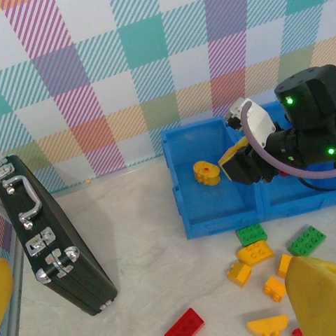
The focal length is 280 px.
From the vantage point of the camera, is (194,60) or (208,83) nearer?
(194,60)

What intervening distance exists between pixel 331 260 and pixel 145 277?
13.49 inches

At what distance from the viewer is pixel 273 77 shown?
709 millimetres

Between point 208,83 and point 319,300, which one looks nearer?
point 319,300

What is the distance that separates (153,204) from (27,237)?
319 mm

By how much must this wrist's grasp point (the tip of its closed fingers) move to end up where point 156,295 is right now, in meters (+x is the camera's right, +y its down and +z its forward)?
(-0.014, 0.206, 0.425)

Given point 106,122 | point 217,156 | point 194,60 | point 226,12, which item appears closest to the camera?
point 226,12

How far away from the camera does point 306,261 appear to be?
3.42 inches

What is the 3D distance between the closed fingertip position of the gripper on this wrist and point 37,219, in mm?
371

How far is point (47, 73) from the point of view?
20.84 inches

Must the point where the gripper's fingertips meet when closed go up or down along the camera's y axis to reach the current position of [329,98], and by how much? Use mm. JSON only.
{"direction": "up", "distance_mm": 114}

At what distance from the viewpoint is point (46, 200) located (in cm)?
46.5

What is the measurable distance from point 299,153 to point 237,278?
0.789 feet

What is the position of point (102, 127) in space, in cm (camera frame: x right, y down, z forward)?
(-15.9, -9.7, 65.6)

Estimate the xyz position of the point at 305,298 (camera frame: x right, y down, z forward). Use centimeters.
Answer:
(4.2, 4.0, 8.6)

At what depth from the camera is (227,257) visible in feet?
1.785

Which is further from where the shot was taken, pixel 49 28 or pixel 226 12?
pixel 226 12

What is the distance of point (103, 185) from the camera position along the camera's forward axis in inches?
28.34

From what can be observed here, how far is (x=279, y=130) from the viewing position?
1.518 feet

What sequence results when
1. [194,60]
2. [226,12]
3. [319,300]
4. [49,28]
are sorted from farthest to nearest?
[194,60] > [226,12] > [49,28] > [319,300]

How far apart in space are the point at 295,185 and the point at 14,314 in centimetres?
66.3

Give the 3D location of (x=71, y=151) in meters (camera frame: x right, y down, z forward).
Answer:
(-0.244, -0.041, 0.676)

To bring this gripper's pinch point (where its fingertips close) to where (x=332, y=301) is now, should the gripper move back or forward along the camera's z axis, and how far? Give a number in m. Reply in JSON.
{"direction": "back", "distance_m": 0.017}

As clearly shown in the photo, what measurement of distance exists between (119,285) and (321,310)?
0.520 meters

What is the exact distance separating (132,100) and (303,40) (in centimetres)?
42.0

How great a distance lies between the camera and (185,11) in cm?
53.3

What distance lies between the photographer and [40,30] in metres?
0.474
